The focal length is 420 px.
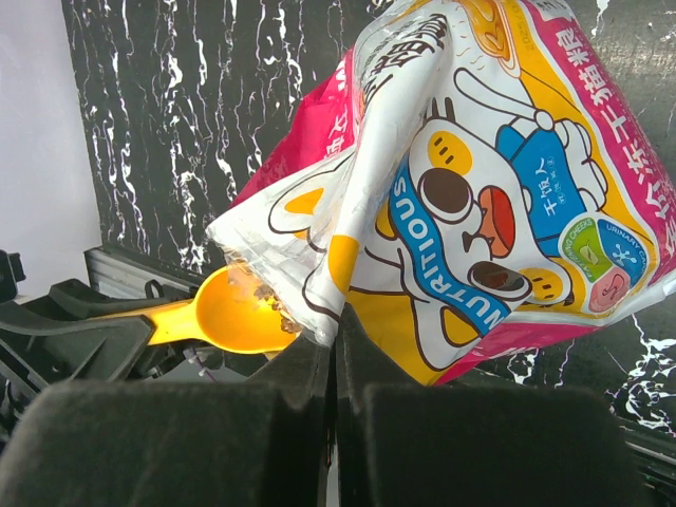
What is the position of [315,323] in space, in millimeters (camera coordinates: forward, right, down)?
(108, -6, 17)

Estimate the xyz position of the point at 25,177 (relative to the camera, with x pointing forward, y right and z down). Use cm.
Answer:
(67.8, -51.8, -13.2)

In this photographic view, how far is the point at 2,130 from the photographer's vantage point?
2.079 ft

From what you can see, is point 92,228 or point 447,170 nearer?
point 447,170

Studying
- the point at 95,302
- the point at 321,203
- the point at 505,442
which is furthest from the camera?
the point at 95,302

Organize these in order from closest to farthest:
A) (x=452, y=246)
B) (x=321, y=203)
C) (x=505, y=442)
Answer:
(x=505, y=442)
(x=321, y=203)
(x=452, y=246)

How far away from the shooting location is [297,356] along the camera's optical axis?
9.4cm

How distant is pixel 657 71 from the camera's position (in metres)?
0.30

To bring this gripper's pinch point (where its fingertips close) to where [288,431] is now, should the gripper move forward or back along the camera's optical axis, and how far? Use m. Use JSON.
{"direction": "back", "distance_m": 0.107}

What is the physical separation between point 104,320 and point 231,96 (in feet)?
1.12

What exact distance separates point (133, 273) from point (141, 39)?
390 millimetres

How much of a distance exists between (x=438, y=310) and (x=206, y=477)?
0.14m

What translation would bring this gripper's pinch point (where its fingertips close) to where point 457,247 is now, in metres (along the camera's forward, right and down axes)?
(0.012, 0.048, -0.024)

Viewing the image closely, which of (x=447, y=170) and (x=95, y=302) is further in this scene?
(x=95, y=302)

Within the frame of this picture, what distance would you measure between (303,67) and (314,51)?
2.0 centimetres

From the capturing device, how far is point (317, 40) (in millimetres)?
430

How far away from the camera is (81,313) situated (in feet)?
1.03

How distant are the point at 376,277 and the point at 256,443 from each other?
11.9 cm

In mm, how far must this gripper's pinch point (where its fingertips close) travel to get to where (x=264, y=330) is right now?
125

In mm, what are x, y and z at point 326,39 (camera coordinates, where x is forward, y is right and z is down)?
(425, -12, -225)

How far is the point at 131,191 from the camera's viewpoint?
673 mm

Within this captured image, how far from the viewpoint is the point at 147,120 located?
60.1 centimetres

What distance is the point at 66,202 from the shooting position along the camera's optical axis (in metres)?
0.74

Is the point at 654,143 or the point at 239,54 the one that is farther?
the point at 239,54

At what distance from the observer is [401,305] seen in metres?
0.15

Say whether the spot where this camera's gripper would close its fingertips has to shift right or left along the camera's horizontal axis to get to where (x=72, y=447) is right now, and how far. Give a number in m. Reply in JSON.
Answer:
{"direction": "left", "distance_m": 0.018}

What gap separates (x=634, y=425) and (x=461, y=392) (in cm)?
47.2
